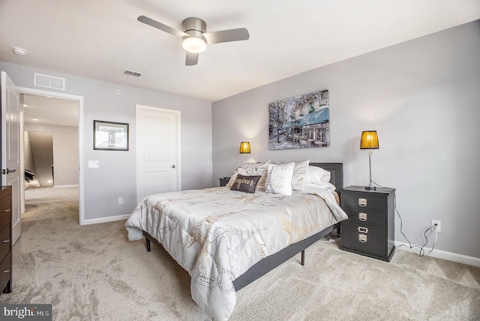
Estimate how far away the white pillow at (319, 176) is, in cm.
291.6
